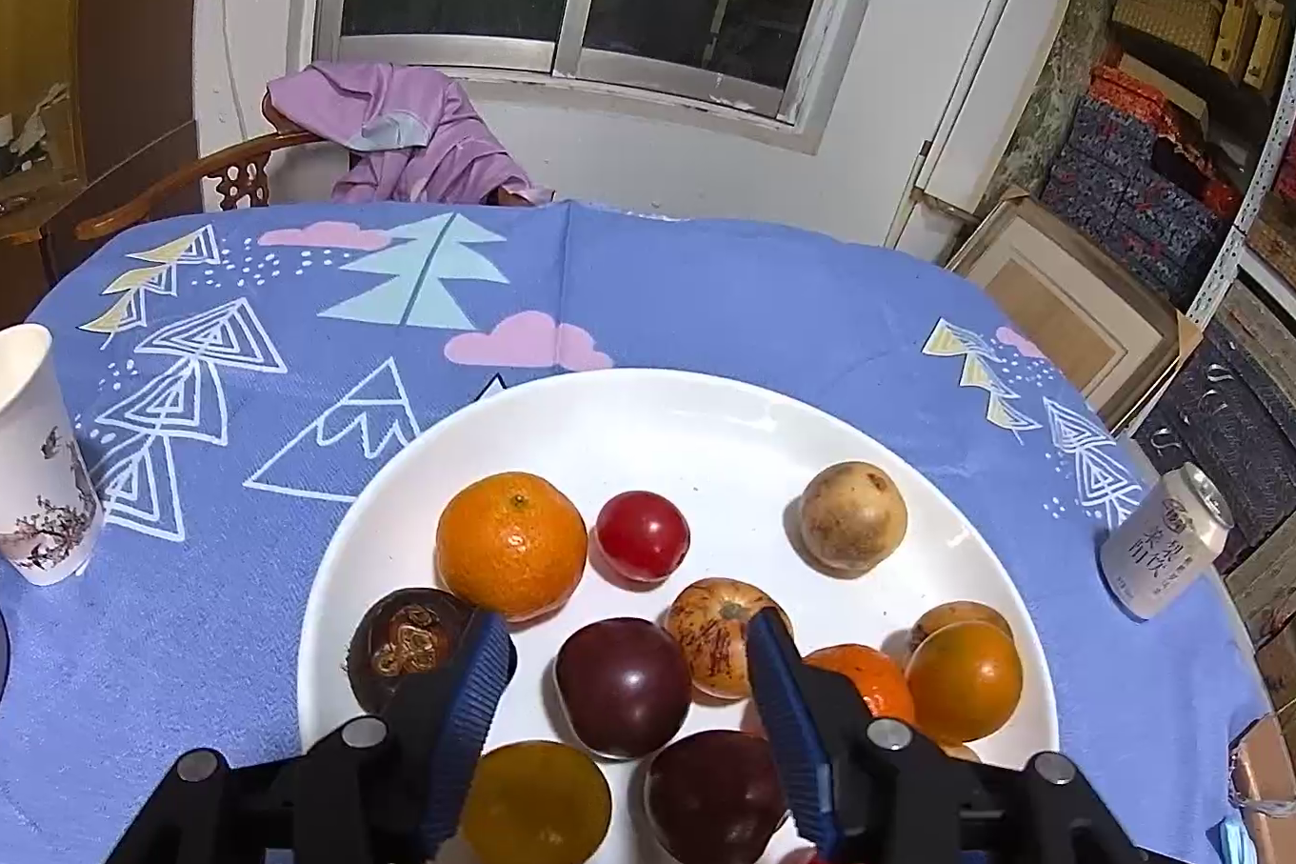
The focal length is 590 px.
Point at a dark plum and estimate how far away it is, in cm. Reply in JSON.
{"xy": [623, 686], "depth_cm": 14.3}
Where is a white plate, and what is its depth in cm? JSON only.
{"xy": [702, 422], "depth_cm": 24.9}
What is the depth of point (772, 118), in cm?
116.6
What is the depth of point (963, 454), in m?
0.322
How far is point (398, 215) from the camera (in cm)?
37.5
